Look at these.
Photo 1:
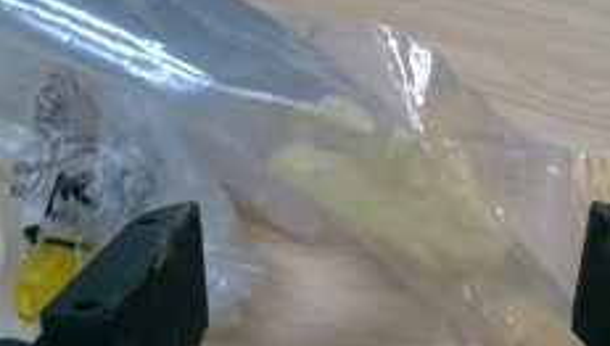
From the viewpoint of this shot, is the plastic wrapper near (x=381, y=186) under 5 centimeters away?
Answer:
No.
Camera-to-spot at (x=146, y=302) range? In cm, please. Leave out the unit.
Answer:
7.7
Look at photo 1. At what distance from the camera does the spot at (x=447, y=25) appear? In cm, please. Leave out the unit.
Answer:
24.6
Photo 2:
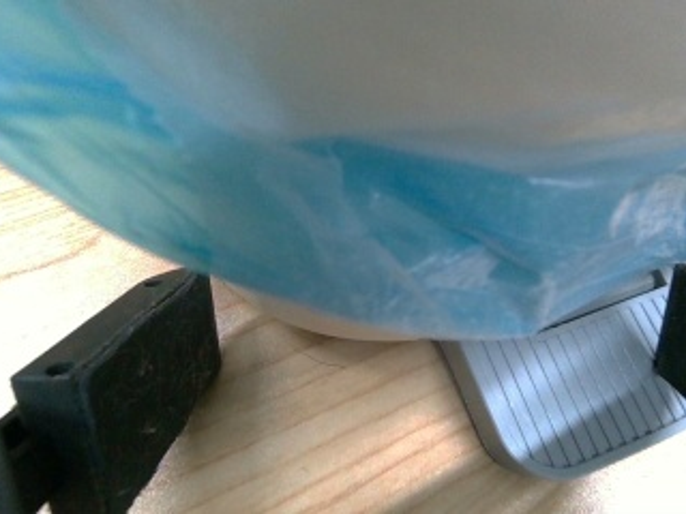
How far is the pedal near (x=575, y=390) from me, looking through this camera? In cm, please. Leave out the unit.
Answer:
8.9
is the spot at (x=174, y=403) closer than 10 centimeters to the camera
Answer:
Yes.
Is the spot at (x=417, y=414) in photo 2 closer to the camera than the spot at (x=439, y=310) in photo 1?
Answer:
Yes.
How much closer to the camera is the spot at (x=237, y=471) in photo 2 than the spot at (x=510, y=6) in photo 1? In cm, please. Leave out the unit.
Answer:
16.3
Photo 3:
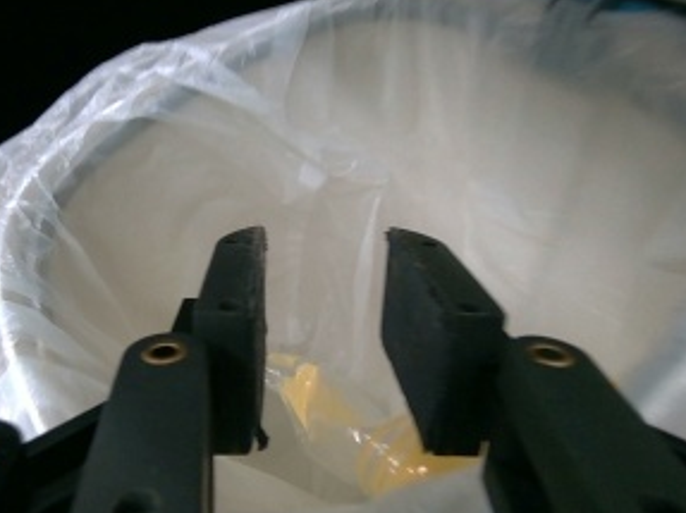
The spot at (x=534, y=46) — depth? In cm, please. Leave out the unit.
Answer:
19.1
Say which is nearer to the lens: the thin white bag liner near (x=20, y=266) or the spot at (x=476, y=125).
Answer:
thin white bag liner near (x=20, y=266)
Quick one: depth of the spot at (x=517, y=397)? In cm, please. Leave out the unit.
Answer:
7.0
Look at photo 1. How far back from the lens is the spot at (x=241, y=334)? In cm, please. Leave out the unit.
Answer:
15.9
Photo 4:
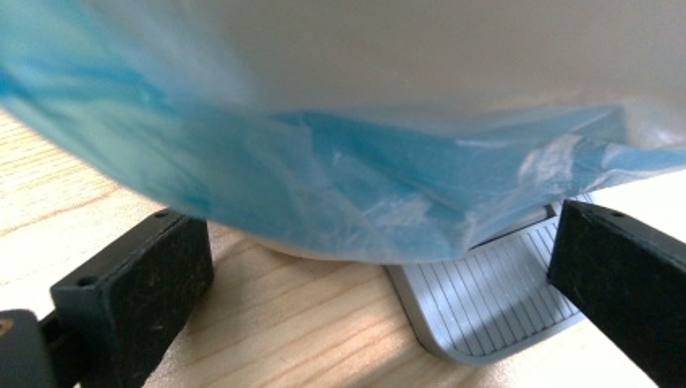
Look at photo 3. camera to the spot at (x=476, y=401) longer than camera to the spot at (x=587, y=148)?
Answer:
No.
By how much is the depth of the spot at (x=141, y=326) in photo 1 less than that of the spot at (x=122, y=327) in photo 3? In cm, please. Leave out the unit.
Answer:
12.3
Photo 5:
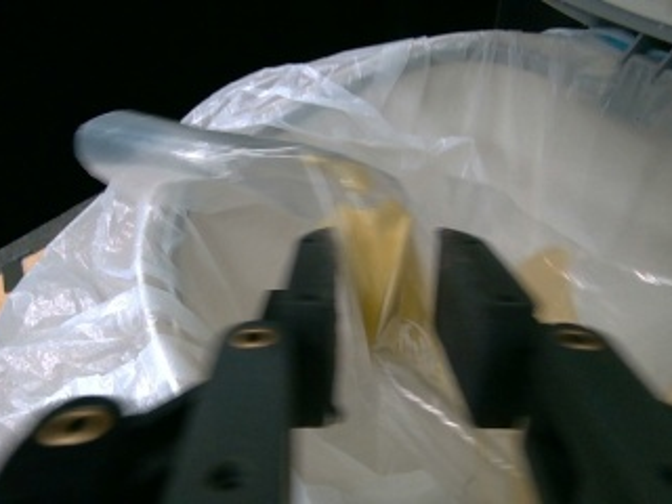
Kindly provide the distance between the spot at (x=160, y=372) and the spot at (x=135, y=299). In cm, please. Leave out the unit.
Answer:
3.3
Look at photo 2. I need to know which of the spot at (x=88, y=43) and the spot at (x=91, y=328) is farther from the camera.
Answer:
spot at (x=88, y=43)
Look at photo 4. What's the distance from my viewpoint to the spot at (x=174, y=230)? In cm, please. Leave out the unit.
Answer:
7.1
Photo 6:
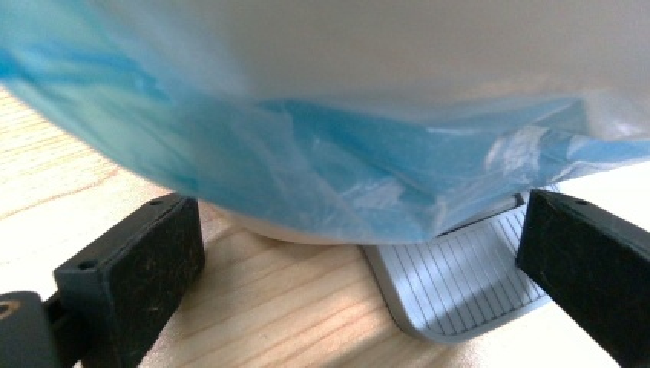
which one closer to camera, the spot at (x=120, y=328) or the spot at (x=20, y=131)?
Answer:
spot at (x=120, y=328)
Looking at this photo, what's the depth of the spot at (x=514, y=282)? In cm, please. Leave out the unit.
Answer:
8.9
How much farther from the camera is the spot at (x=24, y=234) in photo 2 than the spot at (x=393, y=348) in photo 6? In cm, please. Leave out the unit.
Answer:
2.2
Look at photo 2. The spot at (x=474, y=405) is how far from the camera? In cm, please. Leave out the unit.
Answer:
9.6
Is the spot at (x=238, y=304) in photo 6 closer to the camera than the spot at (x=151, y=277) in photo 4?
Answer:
No.
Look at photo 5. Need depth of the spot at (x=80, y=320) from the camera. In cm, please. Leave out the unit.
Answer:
14.6
